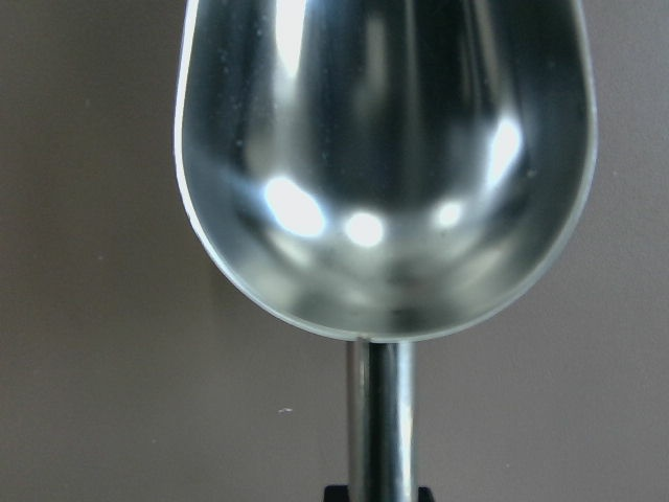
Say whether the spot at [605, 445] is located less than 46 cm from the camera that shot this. yes
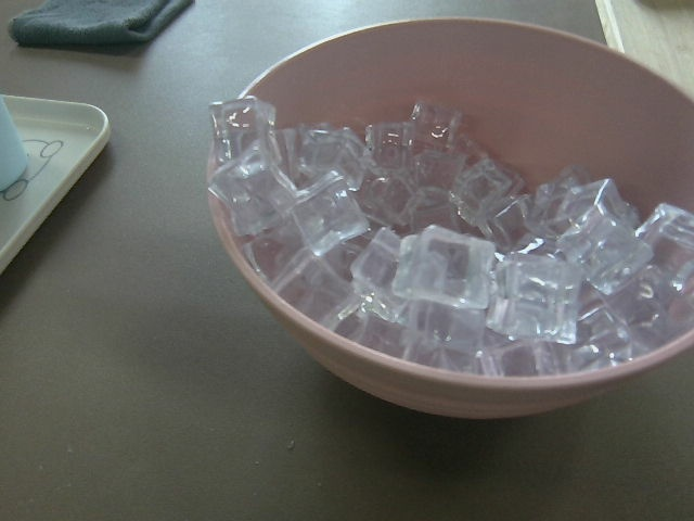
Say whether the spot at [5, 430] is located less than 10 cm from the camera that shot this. no
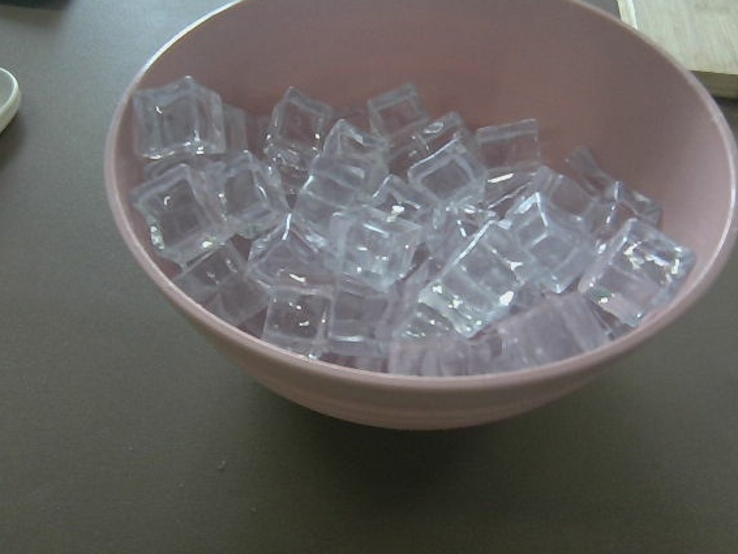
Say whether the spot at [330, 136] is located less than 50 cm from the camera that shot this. yes
